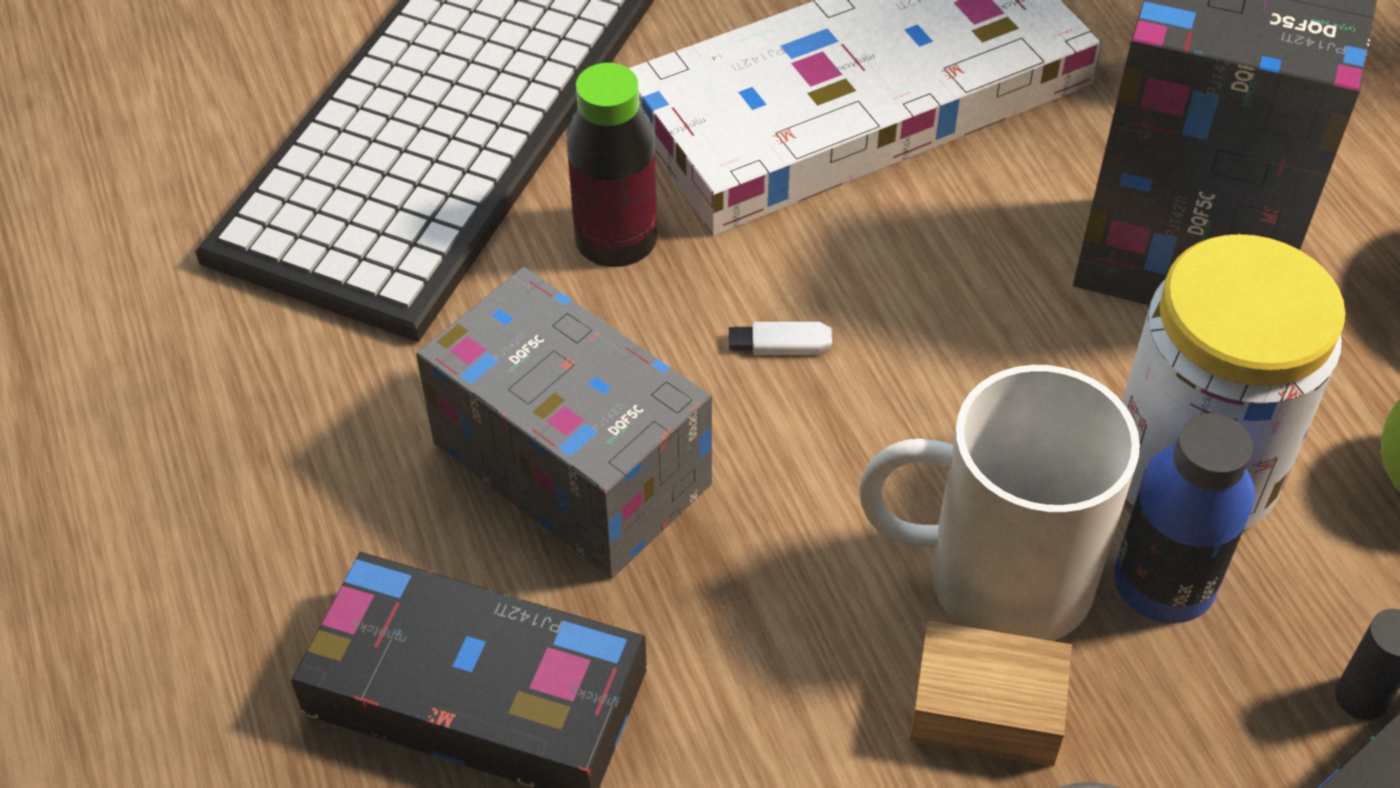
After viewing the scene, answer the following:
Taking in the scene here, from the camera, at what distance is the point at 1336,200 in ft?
3.258

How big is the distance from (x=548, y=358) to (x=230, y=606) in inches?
7.19

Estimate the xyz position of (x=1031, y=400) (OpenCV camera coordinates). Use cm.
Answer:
(14.3, 0.3, 80.2)

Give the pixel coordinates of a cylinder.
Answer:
[1372, 669]

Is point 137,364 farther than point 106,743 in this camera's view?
Yes

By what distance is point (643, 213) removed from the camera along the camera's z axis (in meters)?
0.943

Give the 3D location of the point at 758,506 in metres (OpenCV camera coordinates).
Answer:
(0.028, 0.053, 0.874)

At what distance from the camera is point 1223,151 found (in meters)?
0.854

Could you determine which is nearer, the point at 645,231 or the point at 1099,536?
the point at 1099,536

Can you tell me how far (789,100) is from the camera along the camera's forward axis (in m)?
0.994

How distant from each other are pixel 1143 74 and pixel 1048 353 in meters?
0.157

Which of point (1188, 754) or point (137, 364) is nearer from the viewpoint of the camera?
point (1188, 754)

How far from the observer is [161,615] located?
2.751 ft

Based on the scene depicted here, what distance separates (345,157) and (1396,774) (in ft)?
1.961

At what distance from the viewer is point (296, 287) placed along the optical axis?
37.08 inches

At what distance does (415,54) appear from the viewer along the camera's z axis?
1.040 meters

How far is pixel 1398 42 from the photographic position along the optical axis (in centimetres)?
106.9

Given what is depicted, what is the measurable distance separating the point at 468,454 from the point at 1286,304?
1.224ft
